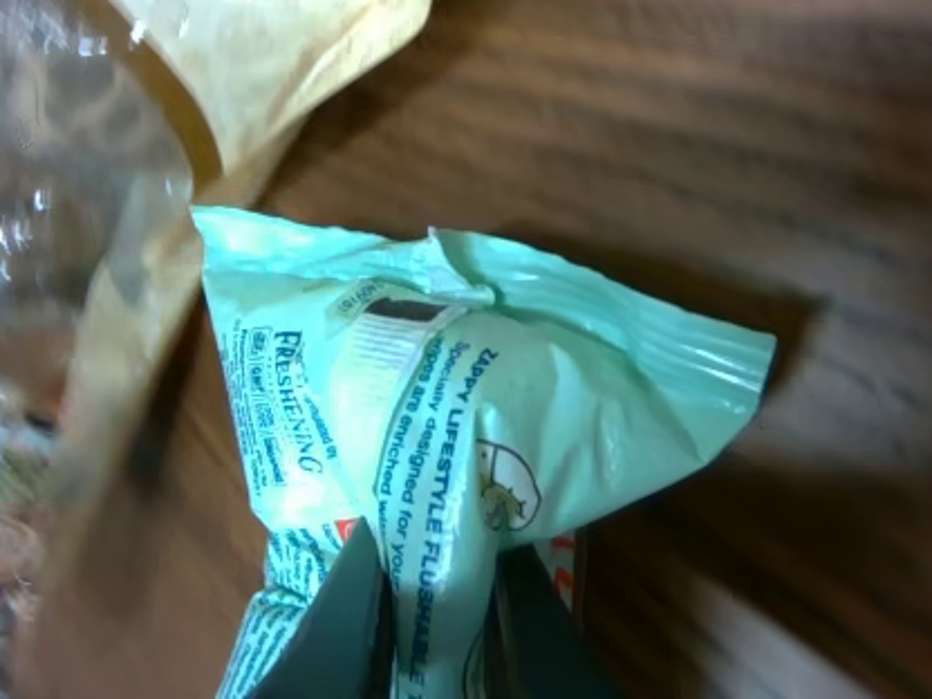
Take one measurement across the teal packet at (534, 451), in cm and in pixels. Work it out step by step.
Real size ≈ 6.3 cm
Opposite edges: (243, 451), (718, 451)
Size in pixels = 718 - 243 = 475 px
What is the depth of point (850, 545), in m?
0.089
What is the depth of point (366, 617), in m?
0.067
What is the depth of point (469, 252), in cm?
10.2
